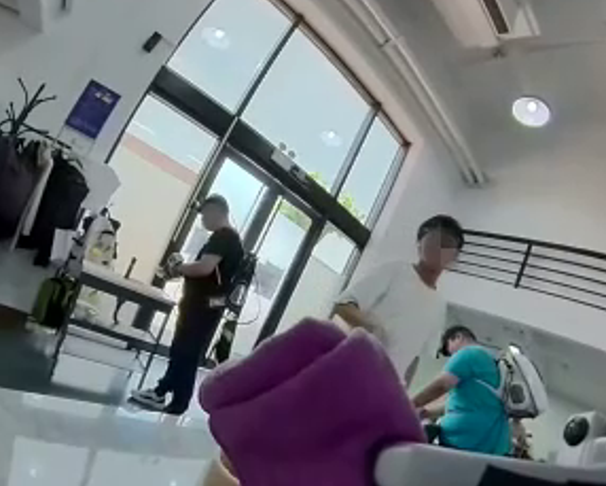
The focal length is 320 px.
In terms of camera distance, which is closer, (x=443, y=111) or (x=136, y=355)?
(x=136, y=355)

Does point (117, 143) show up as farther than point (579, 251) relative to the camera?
No

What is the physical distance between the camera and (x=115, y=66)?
100.09 inches

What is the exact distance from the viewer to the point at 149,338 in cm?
229.4

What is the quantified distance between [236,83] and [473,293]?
4.198 meters

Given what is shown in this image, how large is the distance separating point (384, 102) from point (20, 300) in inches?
198.81

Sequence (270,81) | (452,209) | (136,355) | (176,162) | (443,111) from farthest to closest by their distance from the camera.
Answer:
(452,209)
(443,111)
(270,81)
(176,162)
(136,355)

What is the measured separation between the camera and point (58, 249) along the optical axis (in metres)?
2.101

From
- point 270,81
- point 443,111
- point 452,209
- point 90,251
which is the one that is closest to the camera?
point 90,251

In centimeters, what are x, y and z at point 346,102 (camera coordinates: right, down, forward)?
(60.6, -198.3, 459.2)

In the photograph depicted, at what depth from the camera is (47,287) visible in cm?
213.0

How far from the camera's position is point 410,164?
16.697 feet

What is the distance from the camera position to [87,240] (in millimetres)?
2237

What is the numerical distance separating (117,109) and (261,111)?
1650 mm

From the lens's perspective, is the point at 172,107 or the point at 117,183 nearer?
the point at 117,183

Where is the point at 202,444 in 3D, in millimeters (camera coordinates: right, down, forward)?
(-174, 337, 455)

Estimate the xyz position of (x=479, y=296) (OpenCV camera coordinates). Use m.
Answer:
(2.629, 0.669, 4.428)

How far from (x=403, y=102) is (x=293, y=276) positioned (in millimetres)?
3030

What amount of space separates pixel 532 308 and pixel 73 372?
5.219 meters

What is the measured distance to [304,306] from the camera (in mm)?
4298

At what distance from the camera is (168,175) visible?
322.1 cm

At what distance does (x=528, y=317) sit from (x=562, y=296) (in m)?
0.551

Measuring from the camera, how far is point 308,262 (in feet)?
14.114
